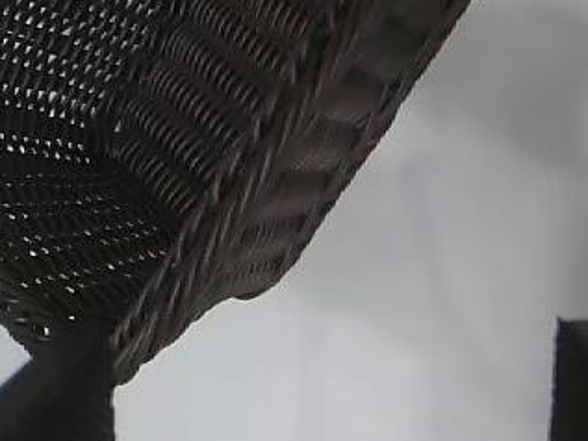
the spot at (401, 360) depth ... 352 mm
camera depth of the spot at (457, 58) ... 363 mm
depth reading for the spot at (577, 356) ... 111 mm
